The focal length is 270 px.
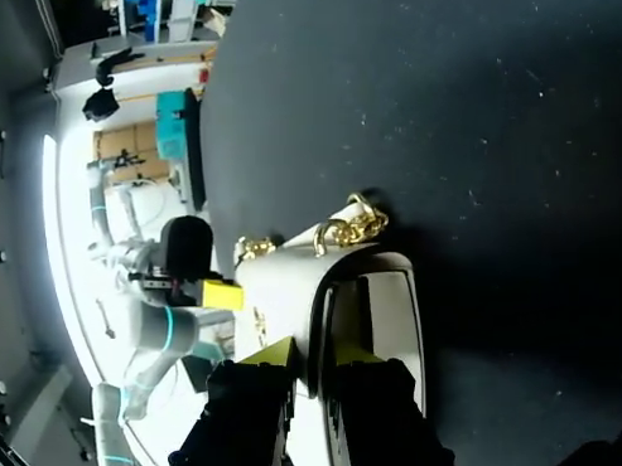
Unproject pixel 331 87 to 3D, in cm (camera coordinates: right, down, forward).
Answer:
(1.3, -9.1, 14.9)

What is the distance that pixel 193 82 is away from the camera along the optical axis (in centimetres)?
293.2

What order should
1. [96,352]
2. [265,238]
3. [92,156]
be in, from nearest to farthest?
1. [265,238]
2. [96,352]
3. [92,156]

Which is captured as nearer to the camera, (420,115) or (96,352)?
(420,115)

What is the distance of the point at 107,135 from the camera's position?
242.6 centimetres

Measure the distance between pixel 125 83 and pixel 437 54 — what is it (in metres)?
3.714

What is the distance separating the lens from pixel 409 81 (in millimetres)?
99

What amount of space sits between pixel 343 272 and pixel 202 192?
1.345 m

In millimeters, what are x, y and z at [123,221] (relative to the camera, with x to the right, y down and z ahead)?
(-1718, -116, 2013)

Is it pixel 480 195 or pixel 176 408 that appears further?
pixel 176 408

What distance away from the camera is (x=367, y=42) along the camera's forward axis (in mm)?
113

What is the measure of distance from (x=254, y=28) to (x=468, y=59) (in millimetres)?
276

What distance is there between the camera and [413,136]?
10.7cm

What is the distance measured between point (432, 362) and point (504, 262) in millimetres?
66

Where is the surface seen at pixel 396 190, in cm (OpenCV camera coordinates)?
(4.1, -2.0, 12.2)

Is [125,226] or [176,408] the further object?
[176,408]

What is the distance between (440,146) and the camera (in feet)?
0.312

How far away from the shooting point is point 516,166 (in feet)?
0.225

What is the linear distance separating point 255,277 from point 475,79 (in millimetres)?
177

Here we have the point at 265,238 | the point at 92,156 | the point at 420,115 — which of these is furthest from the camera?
the point at 92,156

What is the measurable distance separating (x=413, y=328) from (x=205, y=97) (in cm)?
69.1

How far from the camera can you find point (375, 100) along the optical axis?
0.396ft

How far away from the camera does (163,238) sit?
30.1 cm
